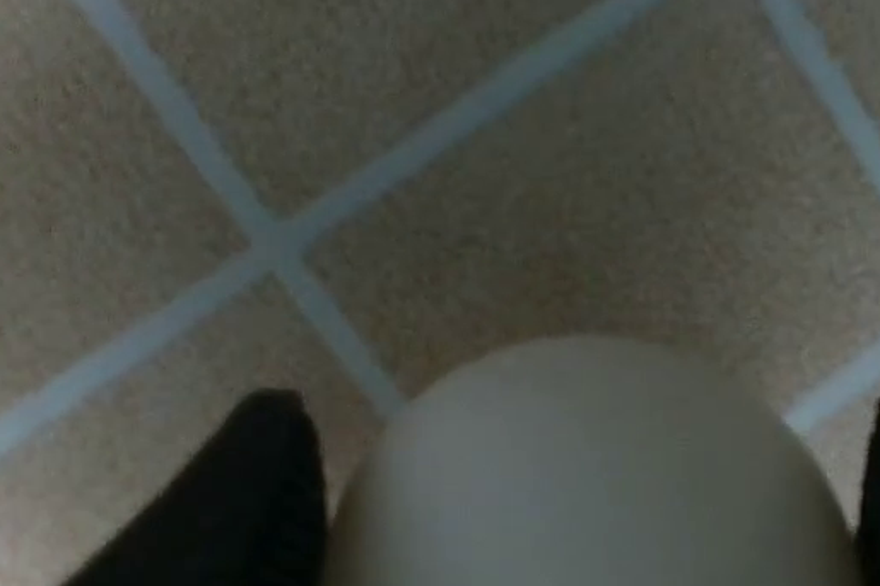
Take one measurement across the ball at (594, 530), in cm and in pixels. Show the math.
Physical span ≈ 3.6 cm
Edge pixels: (332, 530), (846, 530)
Span in the image = 846 − 332 = 514 px
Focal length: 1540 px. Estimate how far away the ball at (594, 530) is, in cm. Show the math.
Depth = focal length × physical span / span in the image = 1540 × 3.6 / 514 = 10.8 cm
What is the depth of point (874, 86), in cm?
13.5
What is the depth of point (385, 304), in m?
0.128
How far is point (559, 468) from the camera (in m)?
0.102
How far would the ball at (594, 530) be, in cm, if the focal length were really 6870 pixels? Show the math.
Depth = focal length × physical span / span in the image = 6870 × 3.6 / 514 = 48.1 cm
